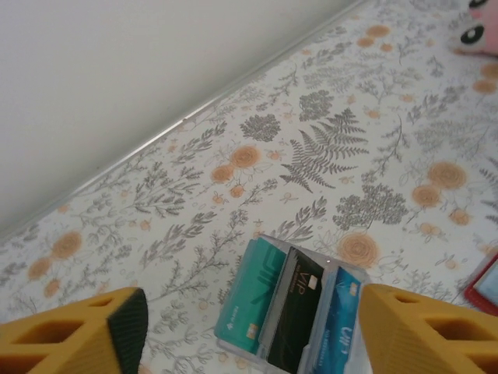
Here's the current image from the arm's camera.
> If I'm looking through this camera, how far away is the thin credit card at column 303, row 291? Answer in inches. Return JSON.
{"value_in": 10.5}
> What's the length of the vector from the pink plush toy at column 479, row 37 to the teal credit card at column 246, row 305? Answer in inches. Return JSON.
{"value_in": 20.0}
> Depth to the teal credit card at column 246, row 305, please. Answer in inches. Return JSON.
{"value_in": 10.0}
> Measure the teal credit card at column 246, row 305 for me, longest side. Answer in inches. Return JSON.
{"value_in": 3.5}
